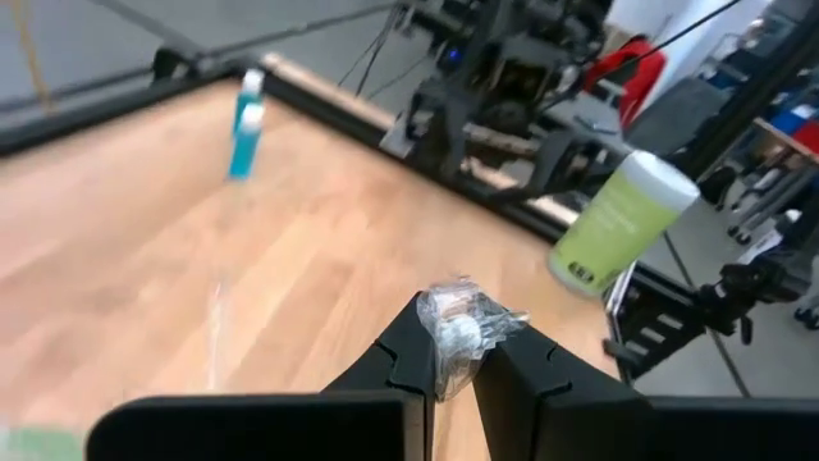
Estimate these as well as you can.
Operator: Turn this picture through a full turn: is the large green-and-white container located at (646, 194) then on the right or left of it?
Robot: right
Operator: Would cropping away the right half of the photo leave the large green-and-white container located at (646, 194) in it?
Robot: no
